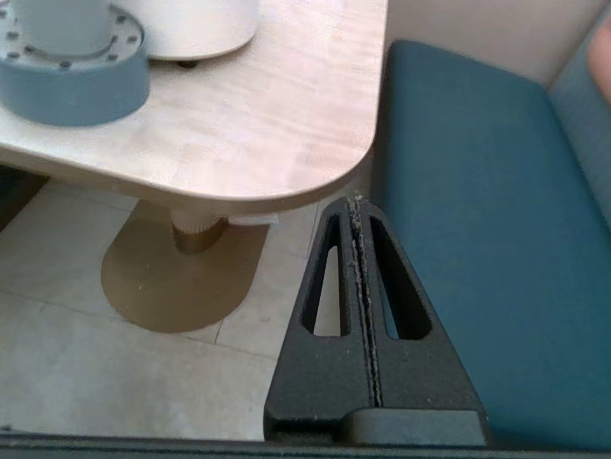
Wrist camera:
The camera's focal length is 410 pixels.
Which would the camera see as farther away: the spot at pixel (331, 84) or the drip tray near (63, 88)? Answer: the spot at pixel (331, 84)
